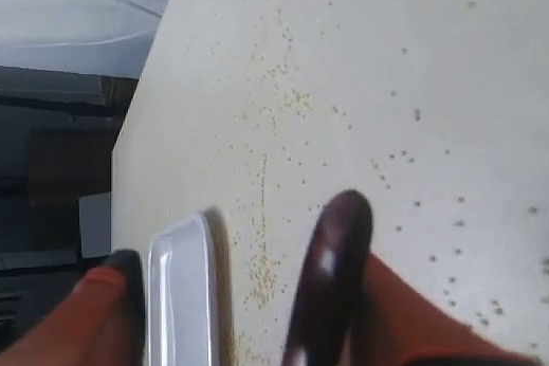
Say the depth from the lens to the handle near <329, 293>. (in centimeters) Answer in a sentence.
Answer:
By my estimate, the handle near <329, 293> is 8.8 cm from the camera.
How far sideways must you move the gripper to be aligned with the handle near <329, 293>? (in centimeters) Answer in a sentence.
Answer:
I need to move sideways to line up with the handle near <329, 293>, and the move is 1.5 cm to the right.
